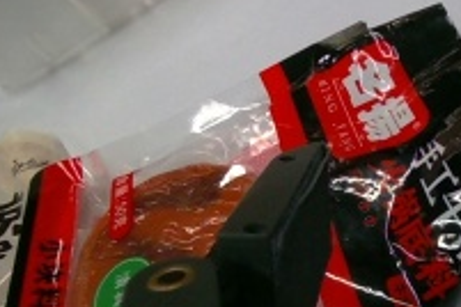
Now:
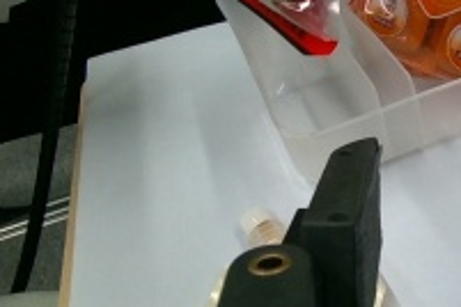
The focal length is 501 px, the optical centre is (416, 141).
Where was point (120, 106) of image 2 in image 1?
out of view
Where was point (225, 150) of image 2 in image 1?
out of view
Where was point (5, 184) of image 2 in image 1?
out of view
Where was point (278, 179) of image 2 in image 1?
out of view
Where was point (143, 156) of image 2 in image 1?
out of view
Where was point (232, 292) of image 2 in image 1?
on the gripper
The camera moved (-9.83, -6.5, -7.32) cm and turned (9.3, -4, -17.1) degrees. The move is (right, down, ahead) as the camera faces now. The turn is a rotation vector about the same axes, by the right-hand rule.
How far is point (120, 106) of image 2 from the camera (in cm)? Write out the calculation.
In image 1: out of view, so can't triangulate
Depth ≈ 40.9 cm
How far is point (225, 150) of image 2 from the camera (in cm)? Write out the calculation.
In image 1: out of view, so can't triangulate
Depth ≈ 35.9 cm
